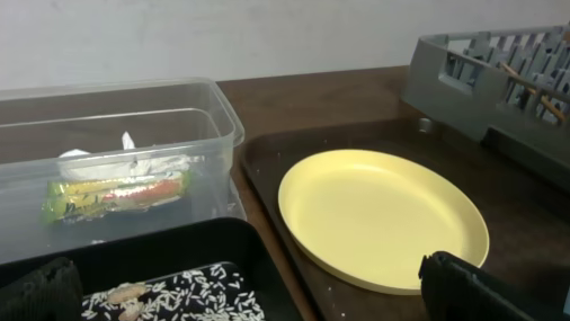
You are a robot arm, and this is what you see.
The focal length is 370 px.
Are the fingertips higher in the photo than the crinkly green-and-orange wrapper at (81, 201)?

no

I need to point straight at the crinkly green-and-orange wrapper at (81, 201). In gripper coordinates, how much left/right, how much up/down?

left 118 mm, then down 77 mm

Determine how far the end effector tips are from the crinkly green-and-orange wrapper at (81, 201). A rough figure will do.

201 mm

